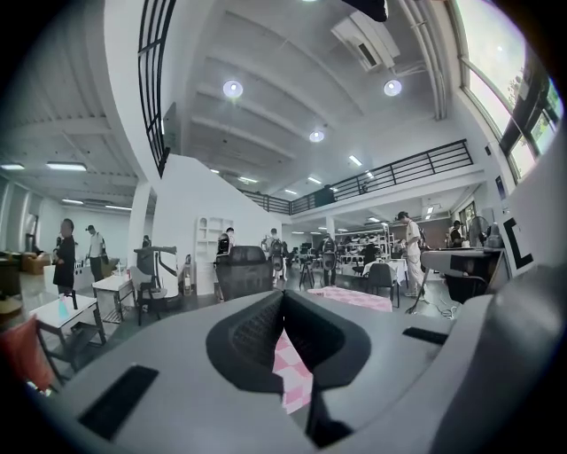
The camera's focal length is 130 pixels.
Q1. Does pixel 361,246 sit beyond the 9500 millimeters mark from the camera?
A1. no

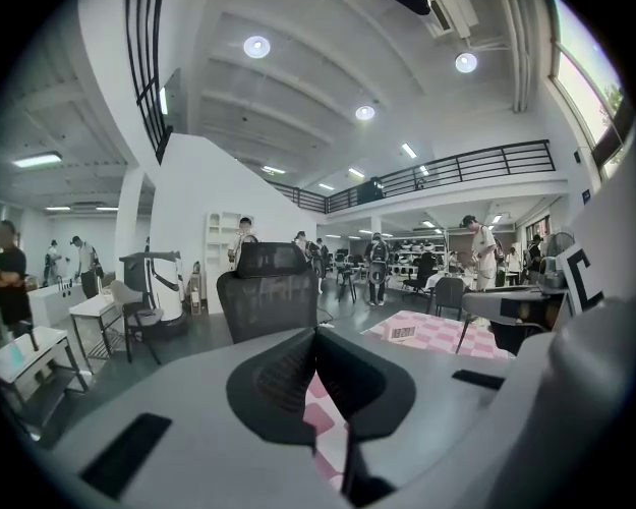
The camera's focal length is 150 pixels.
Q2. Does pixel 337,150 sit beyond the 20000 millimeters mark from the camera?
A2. no

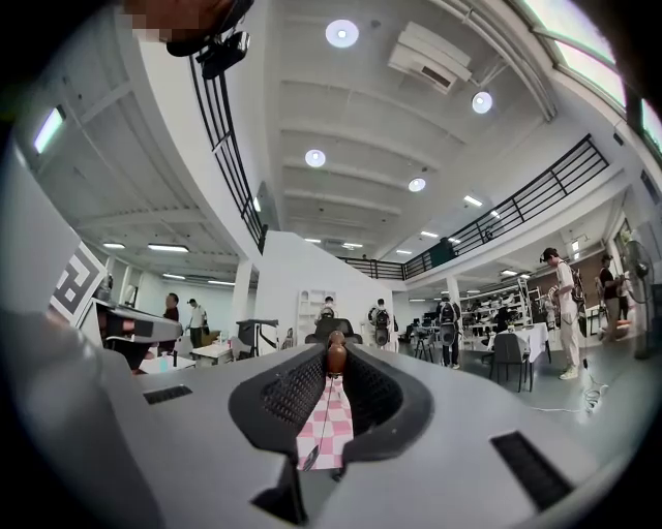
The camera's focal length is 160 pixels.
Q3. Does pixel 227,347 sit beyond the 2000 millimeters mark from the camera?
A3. yes

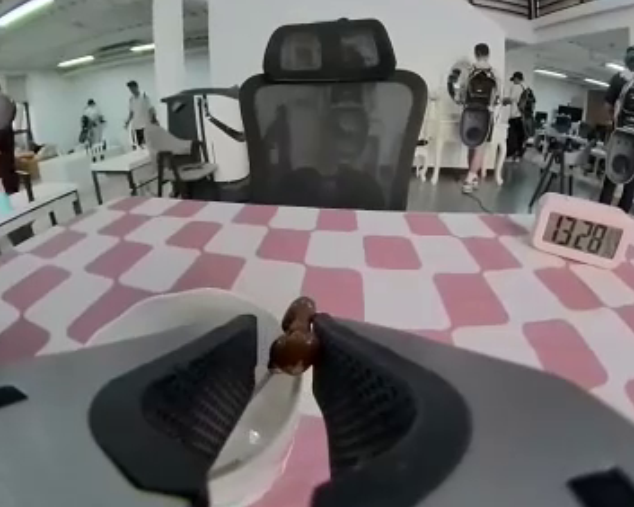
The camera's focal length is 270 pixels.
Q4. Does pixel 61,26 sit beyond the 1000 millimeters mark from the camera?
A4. yes

